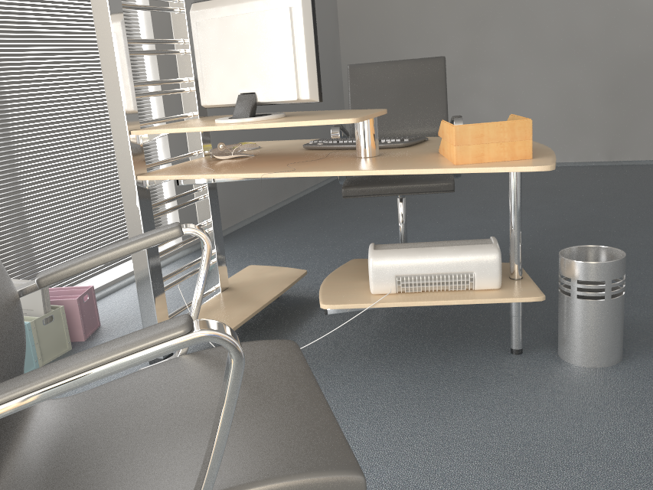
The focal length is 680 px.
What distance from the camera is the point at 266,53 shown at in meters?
2.26

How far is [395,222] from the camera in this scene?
15.0 ft

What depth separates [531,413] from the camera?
6.65 feet

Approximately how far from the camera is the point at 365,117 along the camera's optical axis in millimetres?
2097

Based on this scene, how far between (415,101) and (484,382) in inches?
63.0

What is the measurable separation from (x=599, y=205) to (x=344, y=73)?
306 centimetres

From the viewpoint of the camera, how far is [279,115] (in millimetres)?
2302

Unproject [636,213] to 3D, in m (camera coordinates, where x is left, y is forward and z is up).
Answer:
(-1.93, 4.27, 0.19)

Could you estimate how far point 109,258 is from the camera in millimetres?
1214

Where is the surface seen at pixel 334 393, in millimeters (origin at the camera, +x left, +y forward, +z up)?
(-28, 2250, -492)

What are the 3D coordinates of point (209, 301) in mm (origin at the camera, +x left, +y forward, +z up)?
(493, 2846, -237)

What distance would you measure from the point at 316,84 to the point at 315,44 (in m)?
0.13

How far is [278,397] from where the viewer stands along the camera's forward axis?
107cm

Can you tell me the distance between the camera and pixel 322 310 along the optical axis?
303 cm

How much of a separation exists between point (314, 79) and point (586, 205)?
2.99 m

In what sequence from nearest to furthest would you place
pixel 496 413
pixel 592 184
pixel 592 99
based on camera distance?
pixel 496 413, pixel 592 184, pixel 592 99

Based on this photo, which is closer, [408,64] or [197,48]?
[197,48]

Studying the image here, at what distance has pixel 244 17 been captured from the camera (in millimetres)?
2270

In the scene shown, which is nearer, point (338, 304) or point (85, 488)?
point (85, 488)

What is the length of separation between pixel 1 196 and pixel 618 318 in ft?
8.36

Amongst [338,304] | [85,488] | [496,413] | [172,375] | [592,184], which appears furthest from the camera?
[592,184]

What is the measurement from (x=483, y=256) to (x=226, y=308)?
107 centimetres
